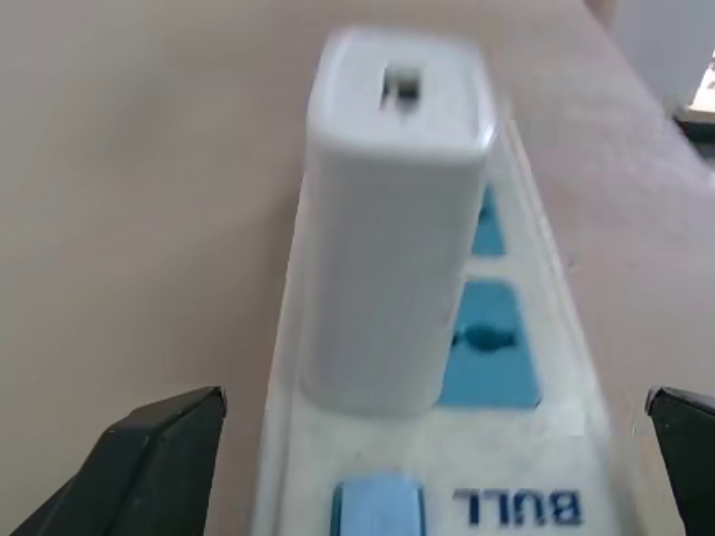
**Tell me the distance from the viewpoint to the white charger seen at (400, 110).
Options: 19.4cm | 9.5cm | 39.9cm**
9.5cm

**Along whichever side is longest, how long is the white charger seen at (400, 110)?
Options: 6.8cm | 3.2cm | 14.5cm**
6.8cm

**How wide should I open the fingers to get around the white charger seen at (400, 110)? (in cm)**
2.4cm.

